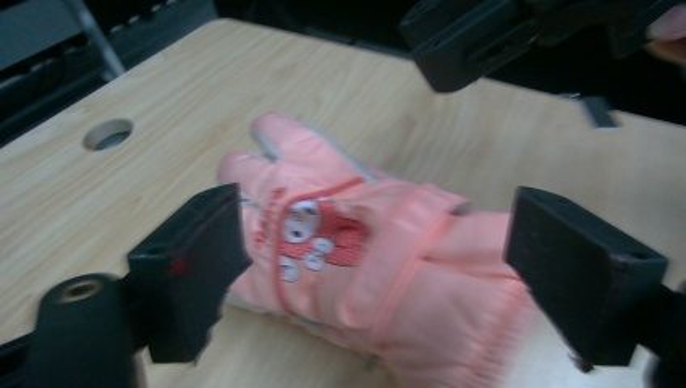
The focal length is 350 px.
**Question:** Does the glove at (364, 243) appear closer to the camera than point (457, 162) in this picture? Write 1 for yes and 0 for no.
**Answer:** 1

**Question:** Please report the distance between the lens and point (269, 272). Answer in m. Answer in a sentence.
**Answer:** From the lens, point (269, 272) is about 0.175 m away.

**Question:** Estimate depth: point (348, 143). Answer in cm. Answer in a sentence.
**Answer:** In camera coordinates, point (348, 143) has a depth of 32.6 cm.

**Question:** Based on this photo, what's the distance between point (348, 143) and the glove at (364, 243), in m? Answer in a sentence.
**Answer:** Point (348, 143) and the glove at (364, 243) are 0.182 m apart.

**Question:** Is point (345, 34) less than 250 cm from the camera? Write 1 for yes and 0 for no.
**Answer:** 1

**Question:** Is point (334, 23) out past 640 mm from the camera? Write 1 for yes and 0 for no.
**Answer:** 1

